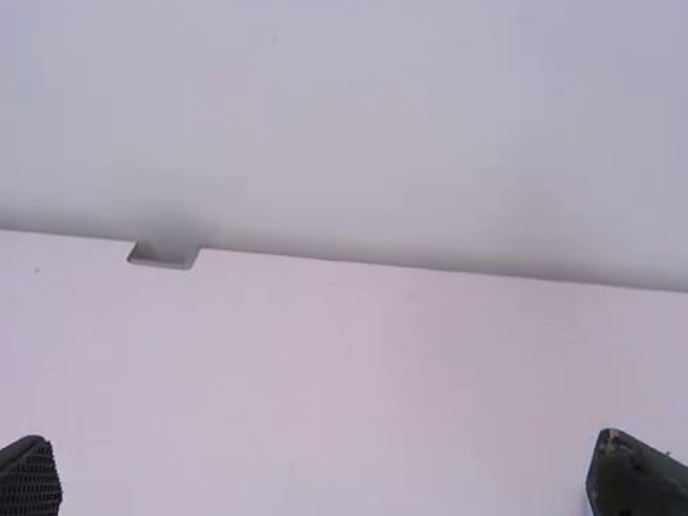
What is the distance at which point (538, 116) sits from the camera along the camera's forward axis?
0.431 m

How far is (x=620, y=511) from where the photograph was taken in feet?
0.285

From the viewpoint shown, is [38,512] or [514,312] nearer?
[38,512]

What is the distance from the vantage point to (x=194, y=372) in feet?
1.383

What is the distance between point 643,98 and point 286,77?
0.265 meters

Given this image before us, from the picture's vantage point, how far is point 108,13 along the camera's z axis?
1.368 ft

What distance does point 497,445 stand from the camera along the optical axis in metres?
0.381

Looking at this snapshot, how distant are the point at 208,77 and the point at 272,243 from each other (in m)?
0.171

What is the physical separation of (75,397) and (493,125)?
1.244 feet

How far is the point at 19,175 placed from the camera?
0.531 meters

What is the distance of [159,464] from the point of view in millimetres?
364

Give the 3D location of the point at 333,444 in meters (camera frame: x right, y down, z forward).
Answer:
(-0.008, 0.127, 0.379)

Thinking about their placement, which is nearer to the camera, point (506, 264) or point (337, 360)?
point (337, 360)

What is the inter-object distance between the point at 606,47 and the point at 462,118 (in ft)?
0.355

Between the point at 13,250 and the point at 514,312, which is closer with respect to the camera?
the point at 514,312

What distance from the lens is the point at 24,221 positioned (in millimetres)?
571

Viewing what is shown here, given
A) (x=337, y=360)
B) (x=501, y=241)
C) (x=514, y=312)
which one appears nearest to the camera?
(x=337, y=360)

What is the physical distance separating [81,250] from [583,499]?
47.2cm

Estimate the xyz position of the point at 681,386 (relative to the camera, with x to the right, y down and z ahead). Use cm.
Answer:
(25.1, 9.6, 42.2)

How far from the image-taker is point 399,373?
0.425 meters

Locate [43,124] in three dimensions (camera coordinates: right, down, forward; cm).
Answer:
(-27.3, -12.2, 49.0)

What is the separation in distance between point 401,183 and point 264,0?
0.183 m

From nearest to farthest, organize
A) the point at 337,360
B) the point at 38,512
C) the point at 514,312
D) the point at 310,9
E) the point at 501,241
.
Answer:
the point at 38,512, the point at 310,9, the point at 337,360, the point at 514,312, the point at 501,241
